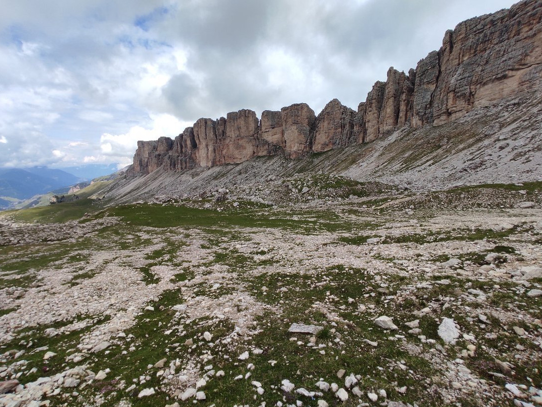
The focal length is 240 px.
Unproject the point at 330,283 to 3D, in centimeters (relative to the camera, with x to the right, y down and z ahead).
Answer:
(327, 440, 1338)

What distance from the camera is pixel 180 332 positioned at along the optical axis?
9865 millimetres

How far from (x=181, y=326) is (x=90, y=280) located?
12.6m

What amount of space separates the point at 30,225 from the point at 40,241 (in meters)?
14.5

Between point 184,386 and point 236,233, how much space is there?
1092 inches

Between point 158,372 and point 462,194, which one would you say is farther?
point 462,194

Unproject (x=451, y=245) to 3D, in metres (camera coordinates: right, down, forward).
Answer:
(12.32, 2.89, 16.65)

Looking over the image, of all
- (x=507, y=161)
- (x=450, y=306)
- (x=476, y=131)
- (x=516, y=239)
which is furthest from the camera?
(x=476, y=131)

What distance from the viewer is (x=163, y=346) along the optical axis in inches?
354

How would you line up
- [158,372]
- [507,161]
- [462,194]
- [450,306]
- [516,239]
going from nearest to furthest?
[158,372] → [450,306] → [516,239] → [462,194] → [507,161]

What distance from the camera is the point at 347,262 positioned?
1635 cm

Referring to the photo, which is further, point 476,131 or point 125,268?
point 476,131

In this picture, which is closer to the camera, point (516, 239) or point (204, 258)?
point (516, 239)

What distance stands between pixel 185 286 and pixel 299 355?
1009cm

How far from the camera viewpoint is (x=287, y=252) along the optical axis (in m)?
21.3

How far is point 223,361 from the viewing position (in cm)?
775

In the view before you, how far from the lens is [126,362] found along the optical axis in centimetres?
820

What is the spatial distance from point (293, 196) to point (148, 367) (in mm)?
55741

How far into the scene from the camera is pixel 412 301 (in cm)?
1009

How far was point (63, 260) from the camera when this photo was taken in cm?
2550

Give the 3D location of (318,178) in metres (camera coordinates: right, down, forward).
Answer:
(12.83, -6.62, 65.33)

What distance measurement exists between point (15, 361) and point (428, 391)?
13.5 m

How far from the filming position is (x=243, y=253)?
74.3ft
